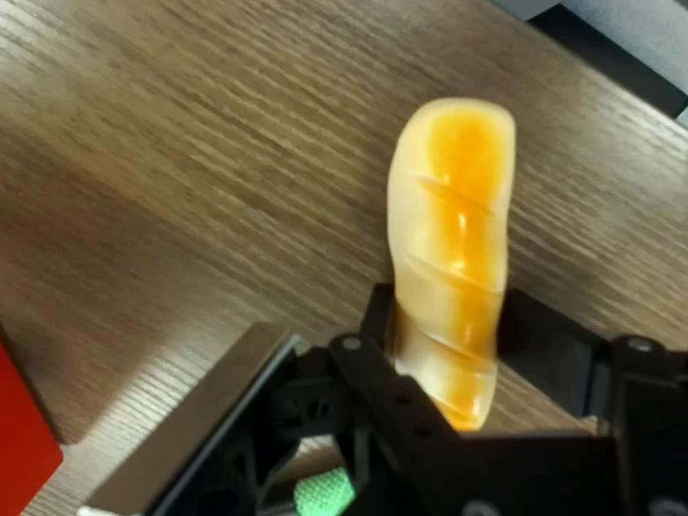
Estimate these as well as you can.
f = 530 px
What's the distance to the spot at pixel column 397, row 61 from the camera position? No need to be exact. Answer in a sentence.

I'd estimate 145 mm.

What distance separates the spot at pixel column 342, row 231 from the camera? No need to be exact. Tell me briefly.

Approximately 162 mm.

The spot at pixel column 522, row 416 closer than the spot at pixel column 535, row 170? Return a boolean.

false

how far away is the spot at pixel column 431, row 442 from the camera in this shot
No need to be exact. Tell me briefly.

82 mm or so.

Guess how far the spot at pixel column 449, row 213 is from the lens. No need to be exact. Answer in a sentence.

The camera is 136 mm from the spot at pixel column 449, row 213.

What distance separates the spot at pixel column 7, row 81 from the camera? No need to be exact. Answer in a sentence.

The camera is 163 mm from the spot at pixel column 7, row 81.

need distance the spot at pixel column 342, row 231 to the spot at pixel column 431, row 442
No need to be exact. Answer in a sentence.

I'd say 90 mm.

